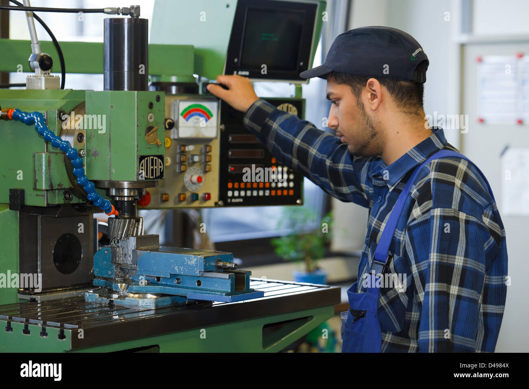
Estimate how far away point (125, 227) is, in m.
1.581
